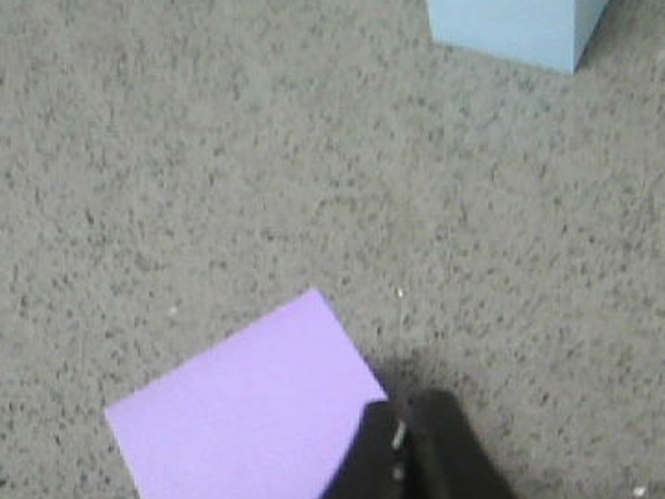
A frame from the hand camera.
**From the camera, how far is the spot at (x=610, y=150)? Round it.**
Depth: 12 in.

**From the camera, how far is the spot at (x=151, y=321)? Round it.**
Depth: 12 in.

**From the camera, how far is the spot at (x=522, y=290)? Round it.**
Depth: 12 in.

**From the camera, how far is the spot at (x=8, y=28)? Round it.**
Depth: 16 in.

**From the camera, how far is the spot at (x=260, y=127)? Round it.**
Depth: 14 in.

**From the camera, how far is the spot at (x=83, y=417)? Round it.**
Depth: 12 in.

